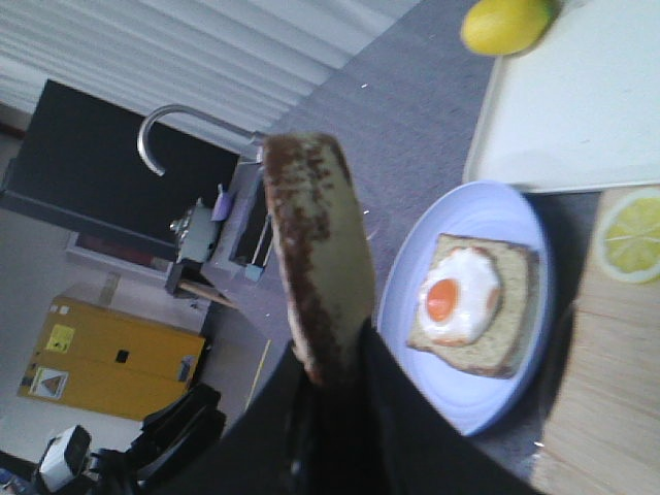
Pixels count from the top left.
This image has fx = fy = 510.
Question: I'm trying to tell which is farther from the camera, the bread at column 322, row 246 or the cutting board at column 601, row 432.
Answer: The cutting board.

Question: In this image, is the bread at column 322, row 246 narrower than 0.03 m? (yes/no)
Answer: Yes.

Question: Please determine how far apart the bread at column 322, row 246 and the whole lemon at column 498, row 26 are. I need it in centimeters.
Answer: Approx. 45.4 cm.

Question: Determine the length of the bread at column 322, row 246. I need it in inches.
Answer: Approx. 2.0 in.

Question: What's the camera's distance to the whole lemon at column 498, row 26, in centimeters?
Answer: Approx. 47.2 cm.

